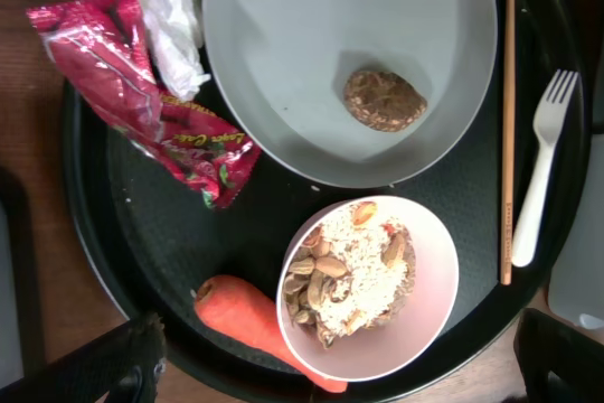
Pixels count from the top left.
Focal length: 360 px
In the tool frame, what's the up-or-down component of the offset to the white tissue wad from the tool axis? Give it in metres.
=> Relative to where the jaws point in the wrist view, the white tissue wad is 0.05 m up.
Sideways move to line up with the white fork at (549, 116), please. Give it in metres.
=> The lateral shift required before the jaws line up with the white fork is 0.17 m to the right.
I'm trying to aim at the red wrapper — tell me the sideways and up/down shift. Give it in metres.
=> The in-plane displacement between the gripper axis and the red wrapper amounts to 0.11 m to the left and 0.07 m up.
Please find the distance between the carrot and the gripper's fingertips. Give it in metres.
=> The carrot is located 0.13 m from the end effector's fingertips.
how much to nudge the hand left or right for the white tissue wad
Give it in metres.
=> I need to move sideways to line up with the white tissue wad, and the move is 0.07 m to the left.
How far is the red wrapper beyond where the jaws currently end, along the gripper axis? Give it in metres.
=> Along the gripper's pointing direction, the red wrapper lies ahead of the fingertips by 0.10 m.
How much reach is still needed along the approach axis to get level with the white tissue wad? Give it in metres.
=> Along the gripper's pointing direction, the white tissue wad lies ahead of the fingertips by 0.10 m.
